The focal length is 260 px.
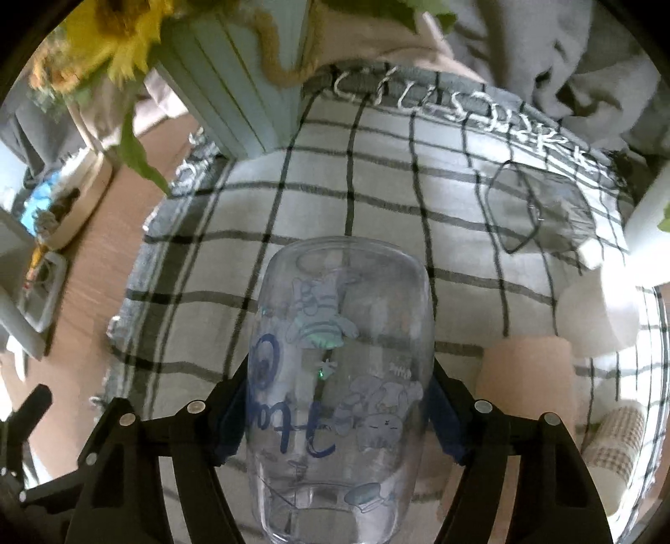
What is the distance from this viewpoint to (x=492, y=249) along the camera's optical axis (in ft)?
0.585

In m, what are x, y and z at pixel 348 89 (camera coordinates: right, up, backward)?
(0.011, 0.239, -0.244)

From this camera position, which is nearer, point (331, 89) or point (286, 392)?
point (286, 392)

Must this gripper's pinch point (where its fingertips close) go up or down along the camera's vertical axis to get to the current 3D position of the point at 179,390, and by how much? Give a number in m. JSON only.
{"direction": "down", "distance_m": 0.034}

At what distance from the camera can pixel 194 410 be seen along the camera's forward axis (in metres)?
0.069

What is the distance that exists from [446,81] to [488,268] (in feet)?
0.782

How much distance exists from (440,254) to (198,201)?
0.213 metres

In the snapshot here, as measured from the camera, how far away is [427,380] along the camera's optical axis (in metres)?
0.086

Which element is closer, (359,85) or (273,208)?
(273,208)

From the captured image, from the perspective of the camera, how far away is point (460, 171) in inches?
8.20

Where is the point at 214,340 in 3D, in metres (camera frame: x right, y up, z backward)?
(-0.083, -0.036, -0.156)

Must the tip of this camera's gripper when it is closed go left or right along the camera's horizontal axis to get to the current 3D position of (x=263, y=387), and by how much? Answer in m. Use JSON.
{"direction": "left", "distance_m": 0.025}

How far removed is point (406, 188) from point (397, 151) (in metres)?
0.050

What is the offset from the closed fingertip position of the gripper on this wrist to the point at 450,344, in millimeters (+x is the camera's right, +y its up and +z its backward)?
(71, 0, -24)

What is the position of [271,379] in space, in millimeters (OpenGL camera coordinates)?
(-21, -28, -74)

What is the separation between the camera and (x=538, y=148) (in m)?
0.221

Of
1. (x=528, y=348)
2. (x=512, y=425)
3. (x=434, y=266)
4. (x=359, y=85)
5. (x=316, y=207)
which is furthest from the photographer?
(x=359, y=85)

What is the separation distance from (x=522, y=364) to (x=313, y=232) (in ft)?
0.523

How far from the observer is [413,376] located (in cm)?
8.0

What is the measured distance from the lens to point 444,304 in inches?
6.44

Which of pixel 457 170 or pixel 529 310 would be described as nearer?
pixel 529 310

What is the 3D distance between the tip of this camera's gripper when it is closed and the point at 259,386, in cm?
5.9

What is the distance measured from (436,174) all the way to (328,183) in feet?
0.324

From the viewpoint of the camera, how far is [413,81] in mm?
223

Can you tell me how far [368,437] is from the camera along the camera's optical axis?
0.226 feet

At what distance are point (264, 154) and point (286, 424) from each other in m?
0.237

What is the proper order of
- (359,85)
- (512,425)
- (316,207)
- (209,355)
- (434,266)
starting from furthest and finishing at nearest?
(359,85)
(316,207)
(434,266)
(209,355)
(512,425)
